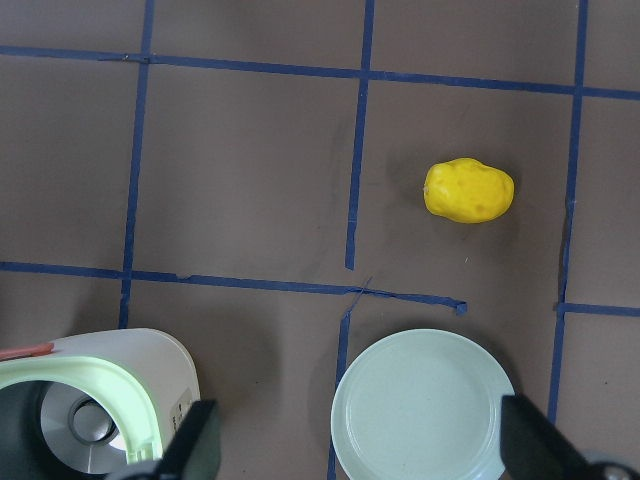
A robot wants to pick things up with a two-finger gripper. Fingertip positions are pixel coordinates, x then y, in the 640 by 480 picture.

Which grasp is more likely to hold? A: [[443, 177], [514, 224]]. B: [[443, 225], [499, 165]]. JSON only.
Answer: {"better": "B", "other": "finger_hits_object"}

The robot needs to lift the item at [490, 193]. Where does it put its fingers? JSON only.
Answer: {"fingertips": [[463, 233], [468, 151]]}

